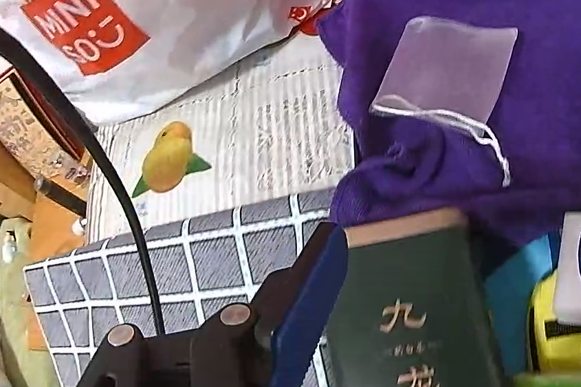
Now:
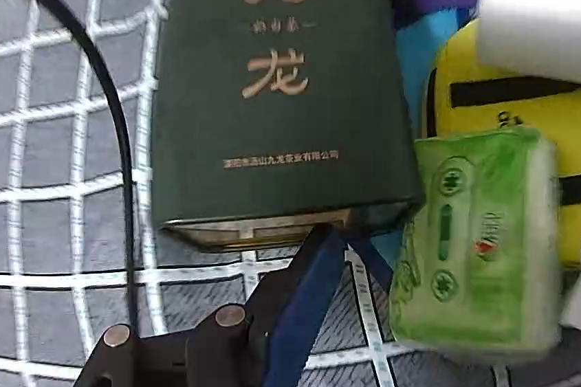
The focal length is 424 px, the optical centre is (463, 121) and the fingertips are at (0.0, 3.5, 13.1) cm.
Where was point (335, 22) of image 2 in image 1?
[448, 335]
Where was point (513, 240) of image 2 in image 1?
out of view
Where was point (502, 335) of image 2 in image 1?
out of view
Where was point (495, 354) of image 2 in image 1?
out of view
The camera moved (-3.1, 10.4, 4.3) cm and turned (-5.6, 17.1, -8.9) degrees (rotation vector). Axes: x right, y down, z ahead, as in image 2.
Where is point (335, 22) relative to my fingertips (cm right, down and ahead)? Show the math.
Match in image 1: (448, 335)
Lens distortion: too large to triangulate
Depth by eye ~ 12.4 cm
Right of the camera ~ -4.0 cm
Down from the camera ~ -3.1 cm
Offset = (right, down, depth) - fingertips = (-4.0, -3.1, 12.4) - (0.0, 3.5, 13.1) = (-4.0, -6.6, -0.7) cm
If I closed now, would that point be between the fingertips? no
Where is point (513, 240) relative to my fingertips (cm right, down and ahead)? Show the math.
Match in image 1: out of view, so can't triangulate
Depth by eye ~ 12.2 cm
Right of the camera = (x - centre x) * depth / focal length = (513 - 463) * 12.2 / 424 = 1.4 cm
Down from the camera = (y - centre y) * depth / focal length = (240 - 121) * 12.2 / 424 = 3.4 cm
Offset = (right, down, depth) - fingertips = (1.4, 3.4, 12.2) - (0.0, 3.5, 13.1) = (1.4, -0.1, -0.9) cm
If I closed now, would that point be between the fingertips? yes
